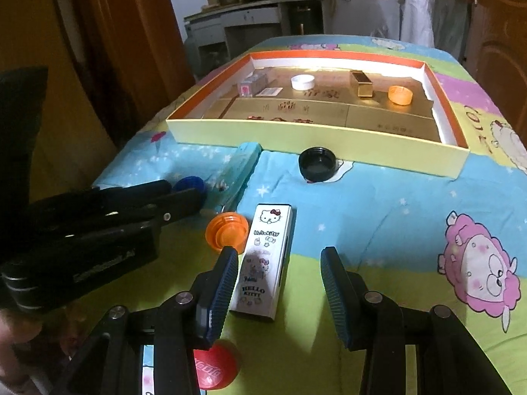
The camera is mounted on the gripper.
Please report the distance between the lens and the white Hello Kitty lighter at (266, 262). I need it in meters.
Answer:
0.133 meters
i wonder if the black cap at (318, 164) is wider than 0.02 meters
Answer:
yes
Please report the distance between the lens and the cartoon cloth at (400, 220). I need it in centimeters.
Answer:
14.9 centimeters
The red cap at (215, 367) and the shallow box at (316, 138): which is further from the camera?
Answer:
the shallow box
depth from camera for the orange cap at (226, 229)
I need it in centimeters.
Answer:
16.2 centimeters
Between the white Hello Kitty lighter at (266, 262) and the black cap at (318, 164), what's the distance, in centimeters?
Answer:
9.0 centimeters
